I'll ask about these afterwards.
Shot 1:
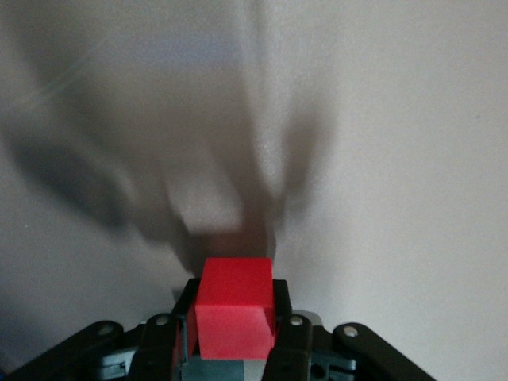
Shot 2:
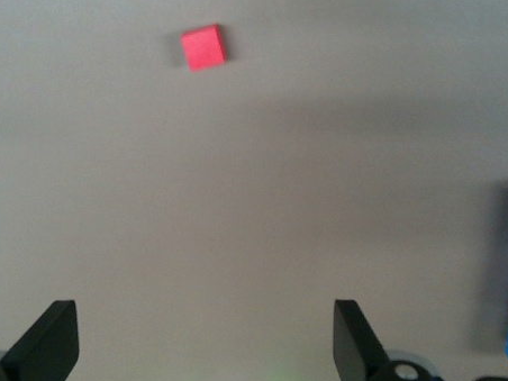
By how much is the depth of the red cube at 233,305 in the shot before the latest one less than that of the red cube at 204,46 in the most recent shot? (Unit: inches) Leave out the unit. 10.9
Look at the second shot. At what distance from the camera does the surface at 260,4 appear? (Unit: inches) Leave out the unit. 16.6
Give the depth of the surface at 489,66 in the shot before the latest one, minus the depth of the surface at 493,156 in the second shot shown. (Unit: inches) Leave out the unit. -14.8
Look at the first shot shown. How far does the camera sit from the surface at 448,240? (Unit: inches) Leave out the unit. 6.7
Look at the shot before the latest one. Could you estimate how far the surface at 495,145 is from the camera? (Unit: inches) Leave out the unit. 5.6
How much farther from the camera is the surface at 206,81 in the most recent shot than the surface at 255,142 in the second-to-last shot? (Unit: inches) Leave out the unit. 12.7
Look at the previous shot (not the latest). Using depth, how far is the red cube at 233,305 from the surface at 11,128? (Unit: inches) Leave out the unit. 4.6
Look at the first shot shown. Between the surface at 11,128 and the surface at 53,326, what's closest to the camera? surface at 11,128
